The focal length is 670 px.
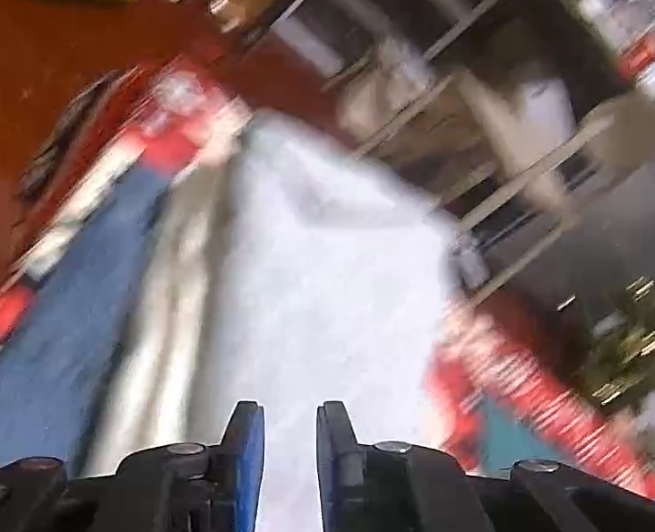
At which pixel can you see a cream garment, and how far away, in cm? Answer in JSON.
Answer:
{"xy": [165, 321], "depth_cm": 24.9}

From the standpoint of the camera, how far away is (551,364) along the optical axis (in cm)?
198.3

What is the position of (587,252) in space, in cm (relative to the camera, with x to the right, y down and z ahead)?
(81.1, -4.3, 197.1)

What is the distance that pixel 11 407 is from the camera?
0.22 meters

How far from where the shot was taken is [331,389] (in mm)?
240

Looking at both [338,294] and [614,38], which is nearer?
[338,294]

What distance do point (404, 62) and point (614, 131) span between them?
831 millimetres

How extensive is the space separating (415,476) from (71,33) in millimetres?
1357

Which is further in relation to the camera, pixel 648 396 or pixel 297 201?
pixel 648 396

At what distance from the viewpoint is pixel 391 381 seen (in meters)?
0.26

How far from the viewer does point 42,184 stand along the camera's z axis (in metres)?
0.62

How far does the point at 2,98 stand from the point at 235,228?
36.72 inches

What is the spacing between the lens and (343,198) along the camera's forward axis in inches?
12.04

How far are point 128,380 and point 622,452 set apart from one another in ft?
2.16

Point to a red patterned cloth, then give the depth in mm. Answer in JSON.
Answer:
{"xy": [487, 383], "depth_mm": 554}

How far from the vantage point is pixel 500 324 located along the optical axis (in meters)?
1.91

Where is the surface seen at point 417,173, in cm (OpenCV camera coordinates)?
(25.8, -26.3, 187.7)

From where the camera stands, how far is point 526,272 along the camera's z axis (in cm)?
203.4

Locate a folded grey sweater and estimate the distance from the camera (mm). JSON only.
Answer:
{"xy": [326, 285], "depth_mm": 266}

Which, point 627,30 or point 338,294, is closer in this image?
point 338,294
